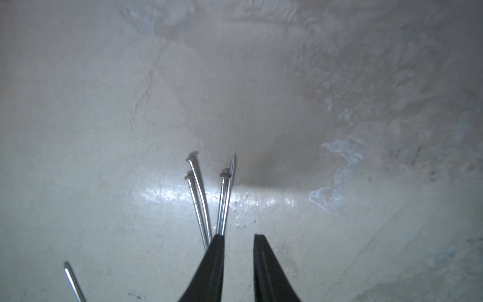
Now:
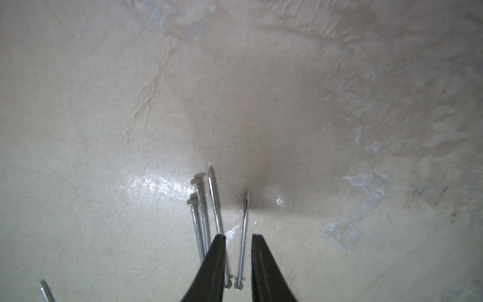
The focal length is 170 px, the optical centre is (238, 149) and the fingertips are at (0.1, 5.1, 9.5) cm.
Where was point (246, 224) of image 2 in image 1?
[238, 196]
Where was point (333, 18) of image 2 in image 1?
[293, 5]
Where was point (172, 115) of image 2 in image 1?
[166, 102]
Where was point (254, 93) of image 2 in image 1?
[233, 76]
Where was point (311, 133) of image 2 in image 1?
[287, 107]
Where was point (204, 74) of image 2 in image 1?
[190, 64]
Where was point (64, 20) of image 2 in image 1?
[76, 32]
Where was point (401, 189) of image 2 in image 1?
[377, 152]
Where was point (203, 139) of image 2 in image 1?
[194, 120]
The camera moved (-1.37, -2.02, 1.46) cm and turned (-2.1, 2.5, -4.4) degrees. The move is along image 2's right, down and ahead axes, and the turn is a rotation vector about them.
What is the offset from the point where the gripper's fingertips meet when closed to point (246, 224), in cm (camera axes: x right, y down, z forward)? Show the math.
Same point in image 1: (238, 196)
Lens distortion: small
Without the rotation = (238, 196) rotated by (2.1, -2.5, 4.4) degrees = (227, 189)
Disparity in y = 189 − 224 = -35 px
Pixels from centre = 189 − 149 = 40 px
Depth = (focal length × move down − pixels from centre × move ahead) ÷ disparity = (170 × (-2.02) − 40 × 1.46) ÷ (-35) = (-343.4 − 58.4) ÷ (-35) = -401.8 ÷ (-35) = 11.5 cm
Right of the camera ≈ 0.6 cm
Down from the camera ≈ 4.7 cm
Offset = (right, down, depth) − fingertips = (0.6, 4.7, 11.5) − (0.1, 5.1, 9.5) = (0.5, -0.4, 2.0) cm
Would the fingertips close on that exact spot? no
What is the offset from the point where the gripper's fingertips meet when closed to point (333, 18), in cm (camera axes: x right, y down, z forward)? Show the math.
Same point in image 1: (293, 5)
Lens distortion: small
Without the rotation = (293, 5) rotated by (2.1, -2.5, 4.4) degrees = (298, 1)
Disparity in x = 298 − 333 = -35 px
Pixels from centre = 298 − 238 = 60 px
Depth = (focal length × move right − pixels from centre × move ahead) ÷ disparity = (170 × (-1.37) − 60 × 1.46) ÷ (-35) = (-232.9 − 87.6) ÷ (-35) = -320.5 ÷ (-35) = 9.2 cm
Right of the camera ≈ 5.1 cm
Down from the camera ≈ -6.6 cm
Offset = (right, down, depth) − fingertips = (5.1, -6.6, 9.2) − (0.1, 5.1, 9.5) = (5.0, -11.7, -0.3) cm
Would the fingertips close on that exact spot? no
